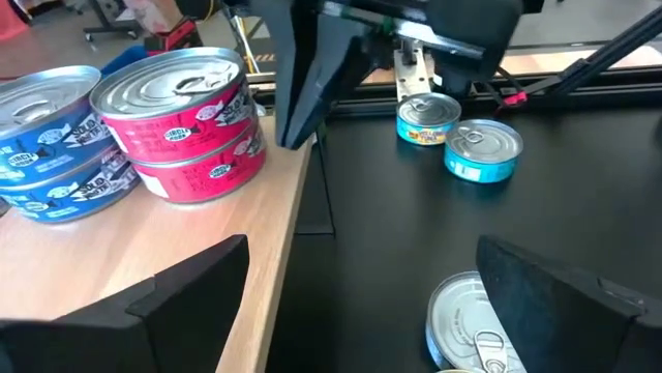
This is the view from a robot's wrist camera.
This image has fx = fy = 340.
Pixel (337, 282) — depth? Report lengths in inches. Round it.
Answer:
12 inches
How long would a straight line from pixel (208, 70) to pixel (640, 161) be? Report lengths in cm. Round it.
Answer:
46 centimetres
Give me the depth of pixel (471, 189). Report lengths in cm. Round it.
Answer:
38 centimetres
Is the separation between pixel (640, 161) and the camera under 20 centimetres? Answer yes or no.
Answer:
No
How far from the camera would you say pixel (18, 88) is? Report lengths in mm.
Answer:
206 millimetres
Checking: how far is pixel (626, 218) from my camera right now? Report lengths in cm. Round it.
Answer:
33 centimetres
